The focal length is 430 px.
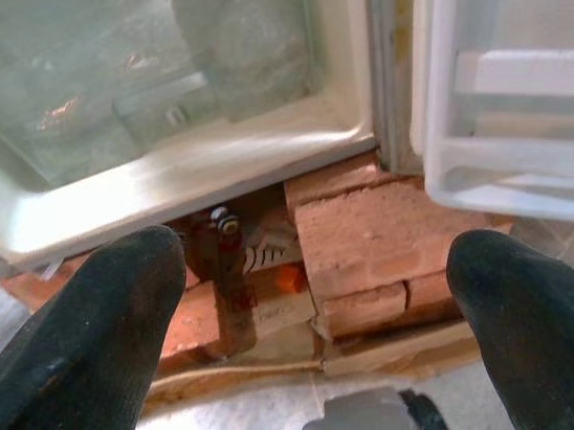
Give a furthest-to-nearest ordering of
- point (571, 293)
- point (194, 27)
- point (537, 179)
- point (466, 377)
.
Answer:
point (466, 377) → point (194, 27) → point (537, 179) → point (571, 293)

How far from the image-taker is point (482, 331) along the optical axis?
0.088m

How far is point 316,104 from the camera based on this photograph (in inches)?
18.81

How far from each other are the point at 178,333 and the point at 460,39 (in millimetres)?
450

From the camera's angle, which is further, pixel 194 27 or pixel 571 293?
pixel 194 27

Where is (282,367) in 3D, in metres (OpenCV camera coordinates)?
(-0.006, 0.184, 0.513)

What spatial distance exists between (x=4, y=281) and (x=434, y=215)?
0.466 metres

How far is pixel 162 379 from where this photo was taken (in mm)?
523

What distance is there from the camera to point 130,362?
0.237ft

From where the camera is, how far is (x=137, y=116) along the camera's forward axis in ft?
1.539

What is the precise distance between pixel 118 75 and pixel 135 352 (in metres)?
0.417

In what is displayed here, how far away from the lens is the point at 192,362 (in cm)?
53.7

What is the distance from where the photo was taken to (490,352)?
86 mm

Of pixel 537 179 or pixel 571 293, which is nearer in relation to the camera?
pixel 571 293

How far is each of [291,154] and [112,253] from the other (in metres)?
0.381

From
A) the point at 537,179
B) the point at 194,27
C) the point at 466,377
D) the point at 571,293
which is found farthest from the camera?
the point at 466,377

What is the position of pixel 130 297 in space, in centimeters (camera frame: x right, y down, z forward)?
(-2.6, 1.4, 7.0)

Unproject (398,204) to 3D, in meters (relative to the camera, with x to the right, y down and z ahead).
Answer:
(0.114, -0.011, 0.437)

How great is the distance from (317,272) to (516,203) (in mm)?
192

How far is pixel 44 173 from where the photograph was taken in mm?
482

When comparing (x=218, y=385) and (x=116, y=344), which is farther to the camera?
(x=218, y=385)

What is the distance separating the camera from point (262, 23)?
431 millimetres

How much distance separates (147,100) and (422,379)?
0.454m
